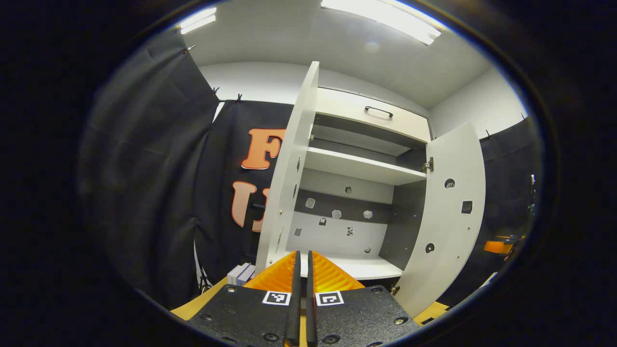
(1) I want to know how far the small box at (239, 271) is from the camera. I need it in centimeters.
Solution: 42.7
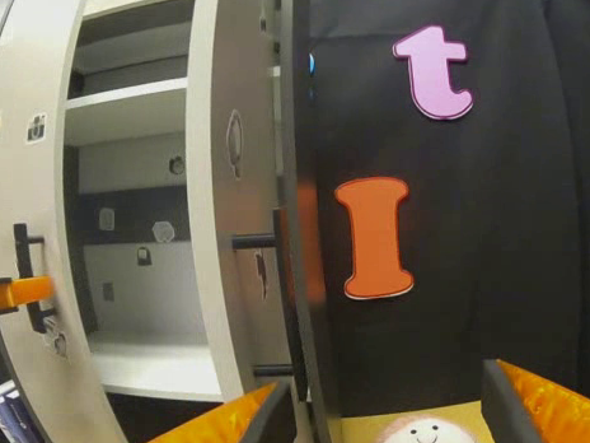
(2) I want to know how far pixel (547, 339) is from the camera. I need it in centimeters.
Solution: 85.0
